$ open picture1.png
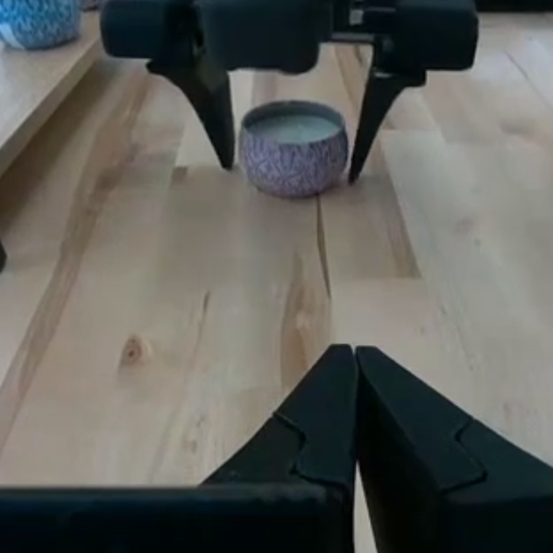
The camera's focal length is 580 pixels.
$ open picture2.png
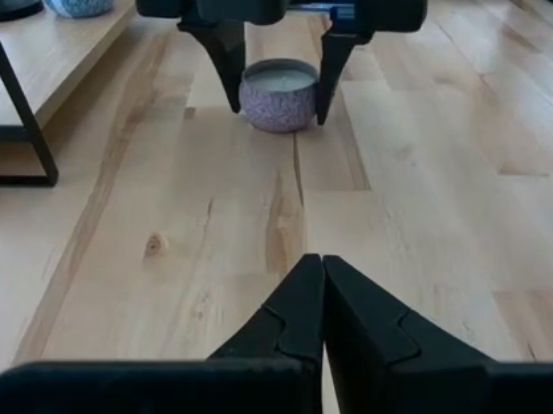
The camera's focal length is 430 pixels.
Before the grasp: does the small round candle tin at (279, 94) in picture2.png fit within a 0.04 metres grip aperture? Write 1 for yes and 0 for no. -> 0
